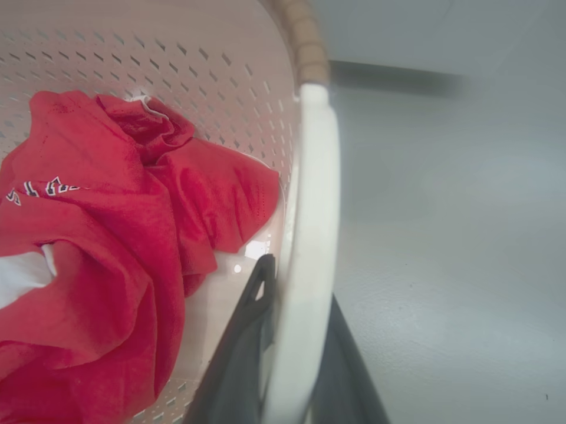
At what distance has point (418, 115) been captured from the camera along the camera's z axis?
9.45 inches

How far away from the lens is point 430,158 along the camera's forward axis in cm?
23.3

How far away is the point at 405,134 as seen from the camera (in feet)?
0.777

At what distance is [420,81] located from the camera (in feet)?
0.805
